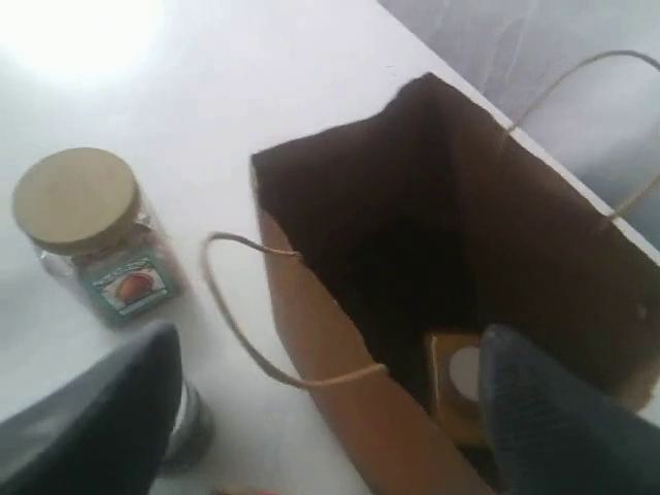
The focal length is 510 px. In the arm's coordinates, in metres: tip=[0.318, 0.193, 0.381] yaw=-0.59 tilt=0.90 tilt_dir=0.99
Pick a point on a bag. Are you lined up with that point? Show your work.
Bag: at (310, 299)
Spot straight below the gripper: (318, 489)
Offset right in the picture: about -0.007 m
Offset up in the picture: about 0.073 m
Picture right, in the arm's axes = (cos(yaw), sin(yaw)) = (cos(-0.59), sin(-0.59)) = (0.831, -0.556)
Picture up, in the arm's axes = (-sin(yaw), cos(yaw)) = (0.556, 0.831)
Move = offset right * picture right + offset up * picture up = -0.007 * (0.831, -0.556) + 0.073 * (0.556, 0.831) = (0.035, 0.065) m
Target = tip + move = (0.318, 0.193) + (0.035, 0.065) = (0.353, 0.258) m
Distance to move = sqrt(0.035^2 + 0.065^2) = 0.074 m
Lined up (within 0.02 m)? 0.074 >= 0.02, so no
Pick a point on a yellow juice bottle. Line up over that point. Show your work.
Yellow juice bottle: at (459, 387)
Spot straight below the gripper: (318, 489)
Offset right in the picture: about 0.095 m
Offset up in the picture: about 0.053 m
Picture right, in the arm's axes = (cos(yaw), sin(yaw)) = (cos(-0.59), sin(-0.59)) = (0.831, -0.556)
Picture up, in the arm's axes = (-sin(yaw), cos(yaw)) = (0.556, 0.831)
Move = offset right * picture right + offset up * picture up = 0.095 * (0.831, -0.556) + 0.053 * (0.556, 0.831) = (0.108, -0.009) m
Target = tip + move = (0.318, 0.193) + (0.108, -0.009) = (0.426, 0.184) m
Distance to move = sqrt(0.108^2 + (-0.009)^2) = 0.108 m
Lined up already (within 0.02 m)? 0.108 >= 0.02, so no
